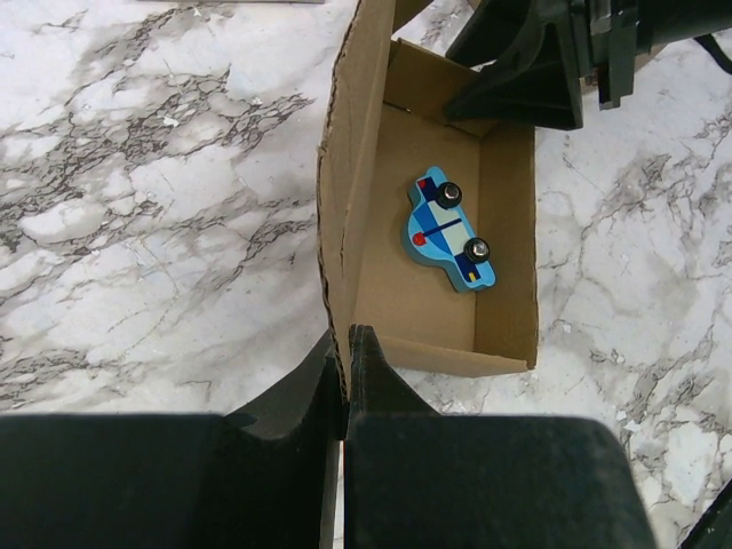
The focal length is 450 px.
Q: For this image, determine the depth of pixel (539,199). Roughly is fine. Use a full sentence.
A: The depth of pixel (539,199) is 33 centimeters.
Q: Work out which of pixel (619,257) and pixel (161,54) is closer to the camera. Use a full sentence.
A: Looking at pixel (619,257) and pixel (161,54), what sits nearer the lens is pixel (161,54).
Q: Length of the straight line joining pixel (161,54) and pixel (539,199)? Roughly is fine. Use a full sentence.
A: From pixel (161,54) to pixel (539,199) it is 27 centimeters.
Q: Less than 40 centimeters between the lens and pixel (460,104)? Reply YES or NO.
A: YES
Q: Has pixel (84,411) got more than 50 centimeters of space between it and the camera? Reply YES or NO.
A: NO
Q: What distance is pixel (408,444) from the camera at? Roughly is fine. Use a full sentence.
A: The distance from the camera to pixel (408,444) is 3 centimeters.
